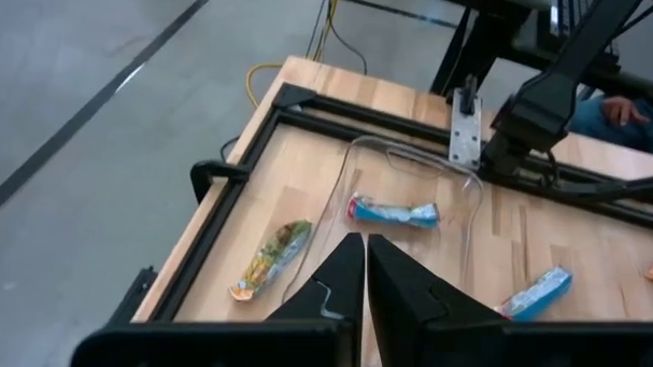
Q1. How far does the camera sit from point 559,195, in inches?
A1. approx. 20.9 in

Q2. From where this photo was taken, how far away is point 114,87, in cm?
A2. approx. 179.3 cm

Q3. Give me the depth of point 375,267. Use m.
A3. approx. 0.087 m

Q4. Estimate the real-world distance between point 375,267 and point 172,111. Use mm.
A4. approx. 1860 mm

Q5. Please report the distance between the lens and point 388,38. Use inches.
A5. approx. 89.4 in

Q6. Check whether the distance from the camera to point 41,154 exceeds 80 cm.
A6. yes

